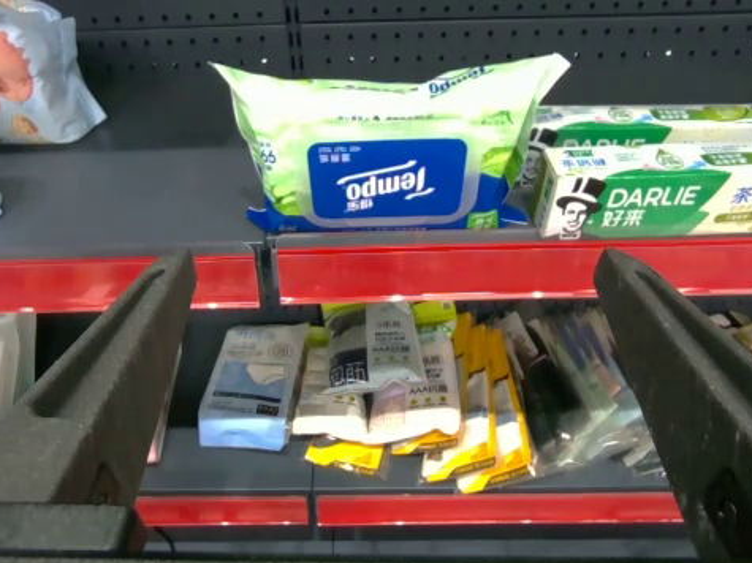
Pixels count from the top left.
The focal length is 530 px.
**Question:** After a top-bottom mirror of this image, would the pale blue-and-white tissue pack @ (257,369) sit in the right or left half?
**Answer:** left

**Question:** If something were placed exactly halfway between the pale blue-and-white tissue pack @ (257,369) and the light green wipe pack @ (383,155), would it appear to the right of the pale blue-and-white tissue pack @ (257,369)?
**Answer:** yes

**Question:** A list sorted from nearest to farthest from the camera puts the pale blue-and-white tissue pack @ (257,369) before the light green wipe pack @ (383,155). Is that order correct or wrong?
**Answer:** wrong

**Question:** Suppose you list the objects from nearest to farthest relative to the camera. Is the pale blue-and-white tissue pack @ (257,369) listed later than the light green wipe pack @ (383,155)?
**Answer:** yes

